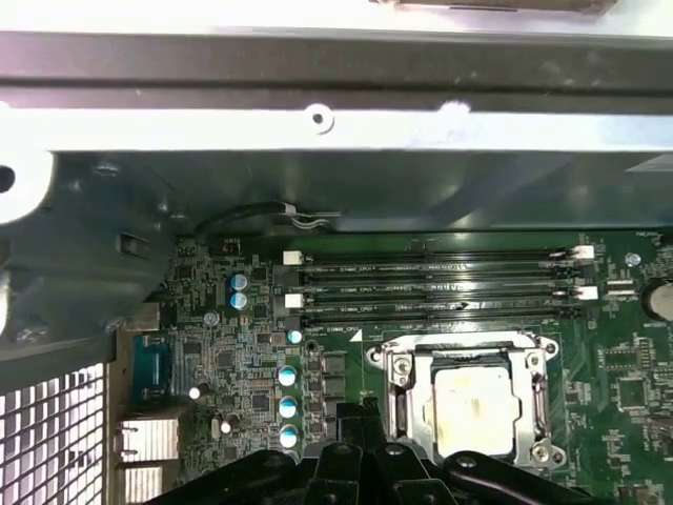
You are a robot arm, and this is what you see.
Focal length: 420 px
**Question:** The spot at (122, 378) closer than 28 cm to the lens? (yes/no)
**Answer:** yes

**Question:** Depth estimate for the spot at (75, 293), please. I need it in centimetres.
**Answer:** 10.5 cm or so.

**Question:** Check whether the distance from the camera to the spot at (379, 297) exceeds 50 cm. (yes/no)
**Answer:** no

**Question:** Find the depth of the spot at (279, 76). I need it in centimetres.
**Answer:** 6.7 cm from the camera.

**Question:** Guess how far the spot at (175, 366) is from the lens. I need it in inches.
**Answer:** It's 8.0 in away.

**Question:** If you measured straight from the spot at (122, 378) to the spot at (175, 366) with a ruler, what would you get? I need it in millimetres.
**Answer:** About 28 mm, straight-line.

